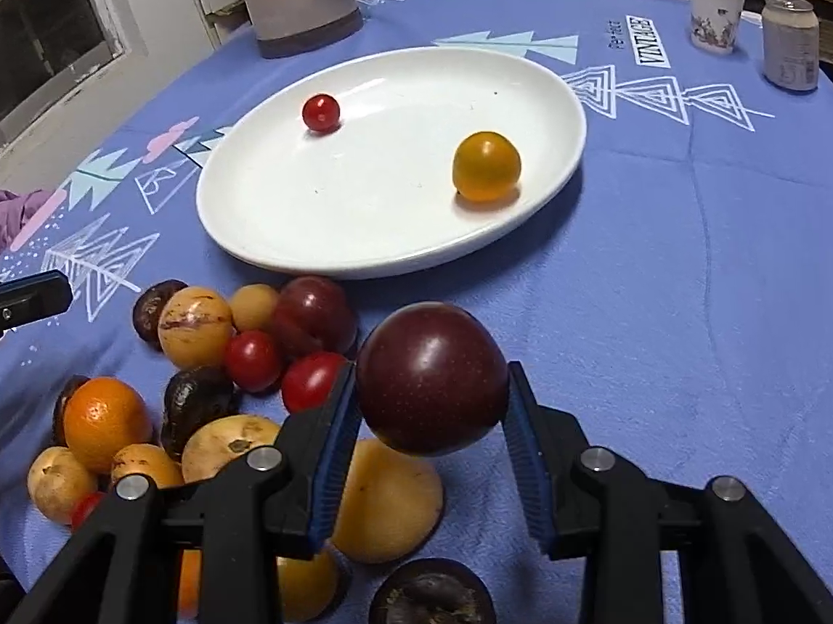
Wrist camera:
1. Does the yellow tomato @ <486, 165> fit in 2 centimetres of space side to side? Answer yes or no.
No.
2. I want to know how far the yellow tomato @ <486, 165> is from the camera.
Roughly 22.8 centimetres.
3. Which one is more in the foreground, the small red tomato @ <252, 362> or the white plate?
The nearer one is the small red tomato.
